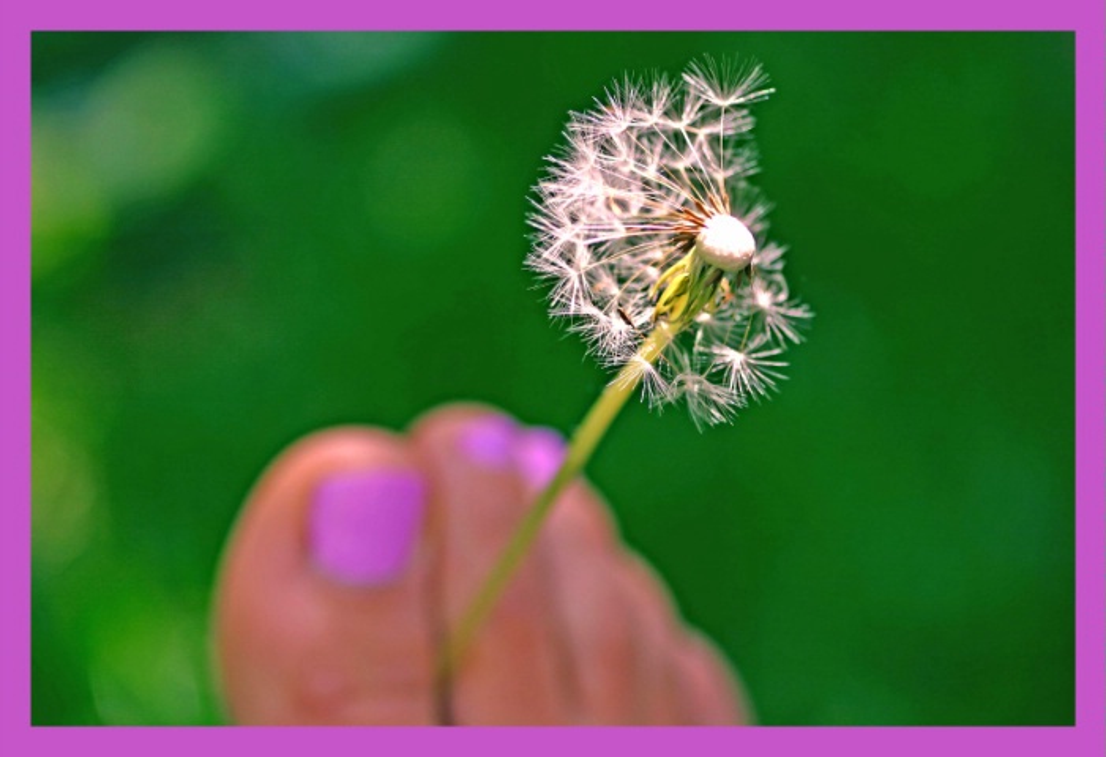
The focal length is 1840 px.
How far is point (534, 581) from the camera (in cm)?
30.3
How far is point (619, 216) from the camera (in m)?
0.229
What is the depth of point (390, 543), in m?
0.288
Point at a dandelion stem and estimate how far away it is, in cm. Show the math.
Location: (549, 497)
Edges: (439, 683), (666, 320)
Apparent size = sqrt((666 - 439)^2 + (683 - 320)^2) = 428 px
Actual size: about 5.5 cm
Depth = focal length * actual size / apparent size = 1840 * 5.5 / 428 = 23.6 cm
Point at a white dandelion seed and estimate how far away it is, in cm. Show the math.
Location: (669, 238)
Edges: (638, 81), (707, 421)
Apparent size = sqrt((707 - 638)^2 + (421 - 81)^2) = 347 px
Actual size: about 4.3 cm
Depth = focal length * actual size / apparent size = 1840 * 4.3 / 347 = 22.8 cm
